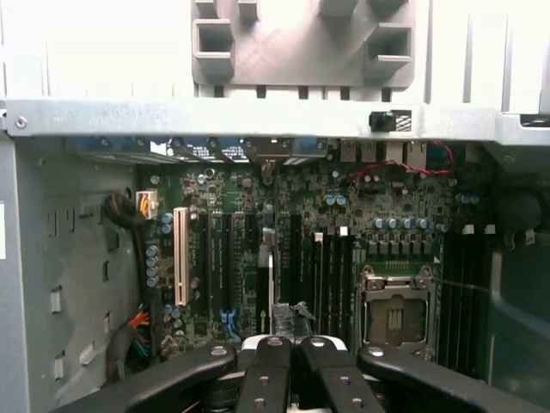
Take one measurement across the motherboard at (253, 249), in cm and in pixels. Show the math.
Actual size ~ 27.2 cm
Endpoints: (146, 249), (443, 250)
Size in pixels = sqrt((443 - 146)**2 + (250 - 249)**2) = 297 px
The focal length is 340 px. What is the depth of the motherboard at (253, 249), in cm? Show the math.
Distance = focal length * actual size / size in pixels = 340 * 27.2 / 297 = 31.1 cm
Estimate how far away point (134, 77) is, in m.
0.309
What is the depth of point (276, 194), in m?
0.302
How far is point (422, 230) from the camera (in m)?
0.313
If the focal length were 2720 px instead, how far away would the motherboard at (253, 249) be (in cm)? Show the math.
Distance = focal length * actual size / size in pixels = 2720 * 27.2 / 297 = 249.1 cm
